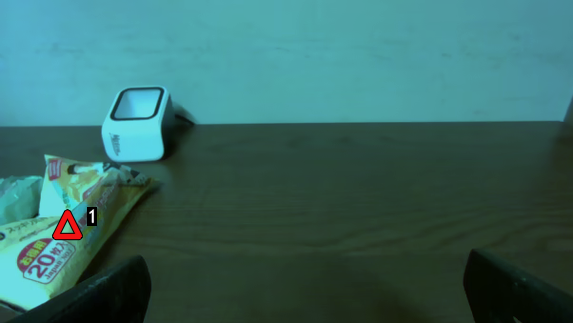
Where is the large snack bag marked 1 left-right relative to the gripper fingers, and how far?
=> 21.7 cm to the left
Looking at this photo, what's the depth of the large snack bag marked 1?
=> 28.1 cm
